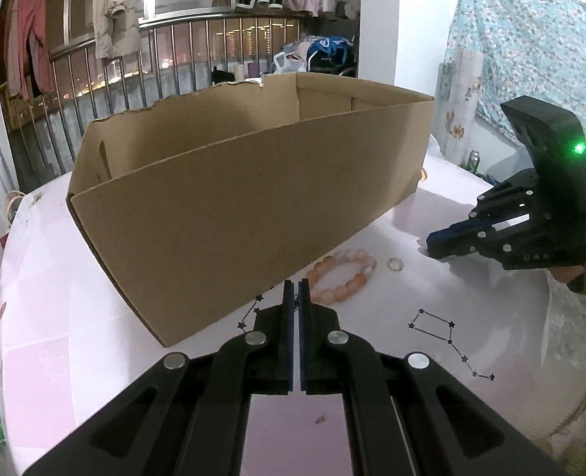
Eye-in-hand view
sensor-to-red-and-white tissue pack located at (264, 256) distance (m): Not visible.
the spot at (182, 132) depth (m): 0.278
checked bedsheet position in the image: No checked bedsheet in this image.
